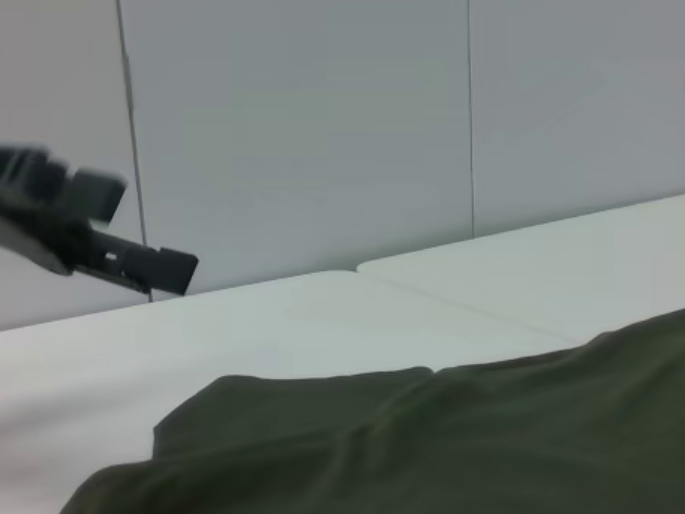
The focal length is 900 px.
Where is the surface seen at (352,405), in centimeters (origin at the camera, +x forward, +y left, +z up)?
(56.4, -0.6, -9.2)

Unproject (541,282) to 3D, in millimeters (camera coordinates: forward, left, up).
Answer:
(843, -184, -23)

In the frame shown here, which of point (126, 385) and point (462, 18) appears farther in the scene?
point (462, 18)

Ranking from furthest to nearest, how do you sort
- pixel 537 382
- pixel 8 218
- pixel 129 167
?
pixel 129 167 > pixel 537 382 > pixel 8 218

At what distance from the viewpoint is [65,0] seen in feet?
2.558

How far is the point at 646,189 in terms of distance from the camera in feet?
3.909

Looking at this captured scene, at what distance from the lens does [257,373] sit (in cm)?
65.1

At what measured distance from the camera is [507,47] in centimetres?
103.4

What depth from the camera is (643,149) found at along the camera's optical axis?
3.854ft

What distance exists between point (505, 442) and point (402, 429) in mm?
57

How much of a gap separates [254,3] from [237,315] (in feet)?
0.994

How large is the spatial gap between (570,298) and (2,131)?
19.90 inches

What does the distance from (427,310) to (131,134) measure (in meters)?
0.315

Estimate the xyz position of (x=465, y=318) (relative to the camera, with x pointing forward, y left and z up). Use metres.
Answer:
(0.748, -0.101, -0.050)

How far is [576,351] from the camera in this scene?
2.069ft

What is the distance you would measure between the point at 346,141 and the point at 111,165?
0.821 feet

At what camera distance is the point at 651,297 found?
0.771 metres

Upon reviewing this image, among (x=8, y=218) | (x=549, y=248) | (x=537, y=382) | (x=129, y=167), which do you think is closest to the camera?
(x=8, y=218)

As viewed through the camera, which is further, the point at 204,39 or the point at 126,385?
the point at 204,39

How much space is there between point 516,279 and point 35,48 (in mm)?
477

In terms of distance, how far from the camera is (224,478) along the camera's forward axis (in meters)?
0.460

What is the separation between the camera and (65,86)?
79.3 centimetres

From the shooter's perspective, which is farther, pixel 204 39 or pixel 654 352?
pixel 204 39
